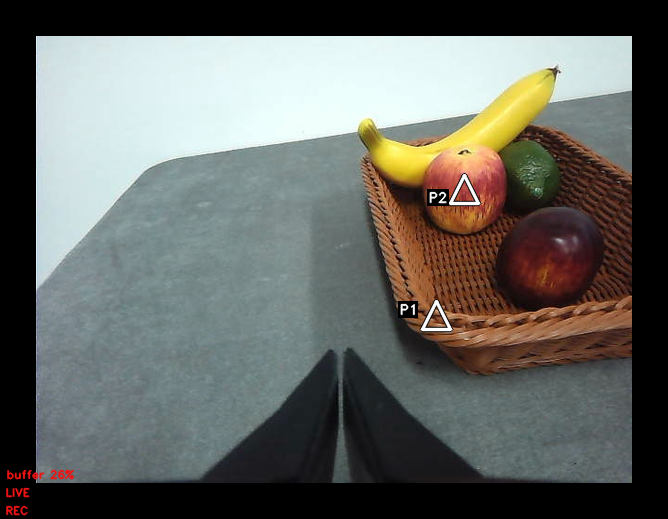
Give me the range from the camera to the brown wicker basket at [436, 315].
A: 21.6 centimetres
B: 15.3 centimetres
A
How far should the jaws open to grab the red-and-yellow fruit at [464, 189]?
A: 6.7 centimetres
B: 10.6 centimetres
A
